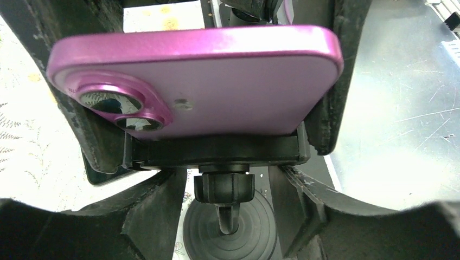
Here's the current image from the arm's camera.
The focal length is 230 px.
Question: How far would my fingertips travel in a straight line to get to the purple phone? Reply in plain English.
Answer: The purple phone sits 9.8cm from the gripper's fingertips.

